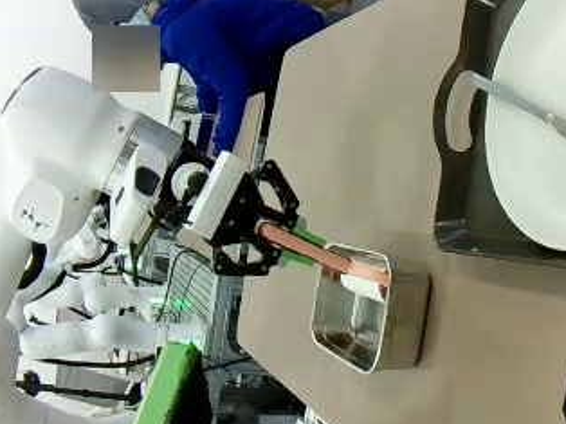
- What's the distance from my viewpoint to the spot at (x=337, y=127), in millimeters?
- I'd say 981mm.
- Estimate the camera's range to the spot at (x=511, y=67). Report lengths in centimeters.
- Around 56.1cm.
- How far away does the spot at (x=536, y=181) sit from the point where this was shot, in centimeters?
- About 51.0cm from the camera.
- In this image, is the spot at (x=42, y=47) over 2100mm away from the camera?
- Yes.
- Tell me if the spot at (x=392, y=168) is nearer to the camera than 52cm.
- No.
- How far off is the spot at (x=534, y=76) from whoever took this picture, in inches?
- I'd estimate 21.1in.
